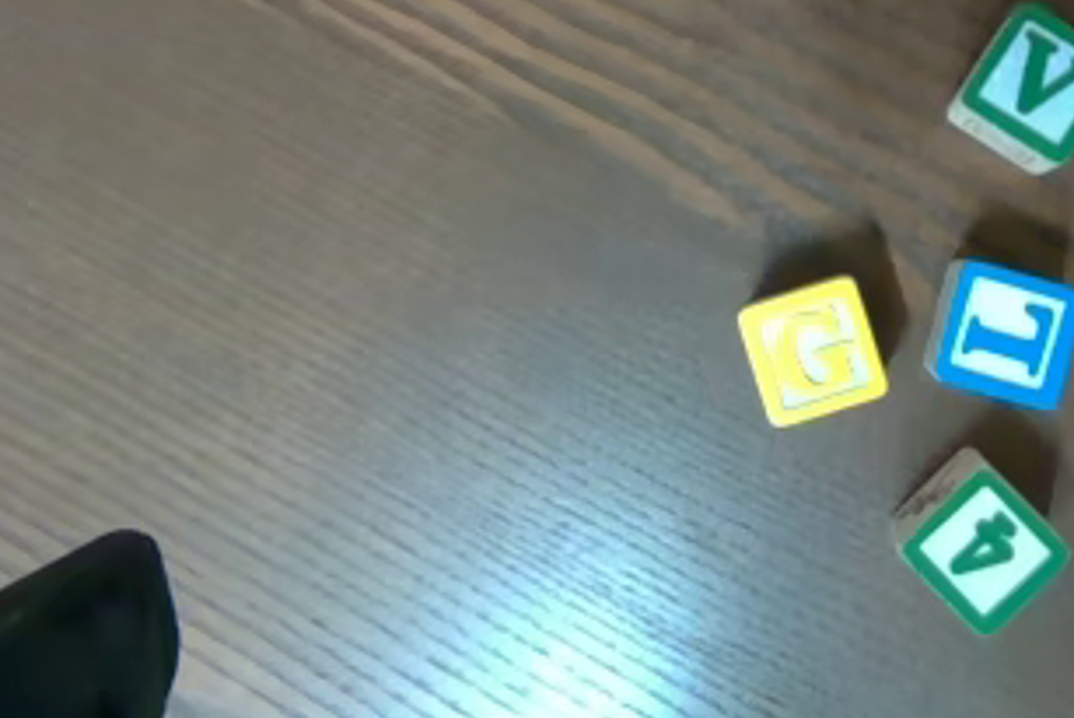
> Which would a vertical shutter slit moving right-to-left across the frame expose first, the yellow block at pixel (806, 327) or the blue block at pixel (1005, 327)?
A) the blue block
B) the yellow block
A)
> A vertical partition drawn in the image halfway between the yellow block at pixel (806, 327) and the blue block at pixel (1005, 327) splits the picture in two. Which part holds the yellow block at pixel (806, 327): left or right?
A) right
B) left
B)
